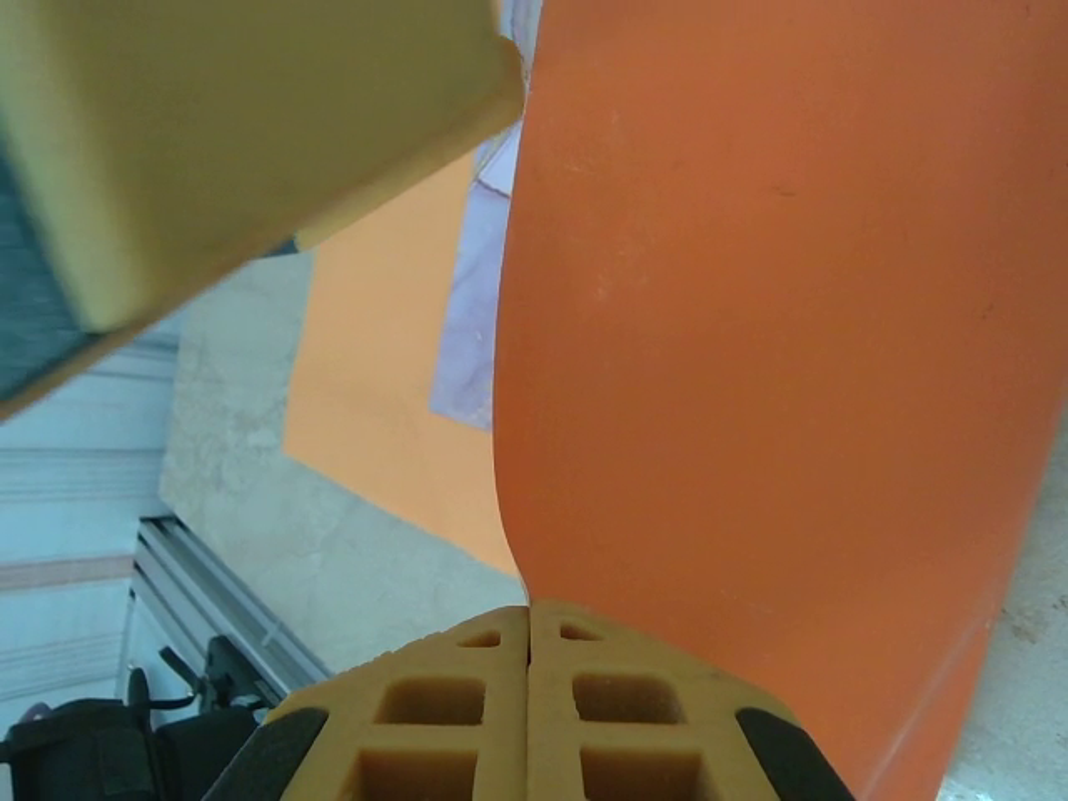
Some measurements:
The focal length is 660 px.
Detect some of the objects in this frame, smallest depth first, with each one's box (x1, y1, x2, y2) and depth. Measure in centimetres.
- yellow sponge: [0, 0, 522, 332], 4.1 cm
- light orange paper sheet: [284, 155, 517, 574], 39.4 cm

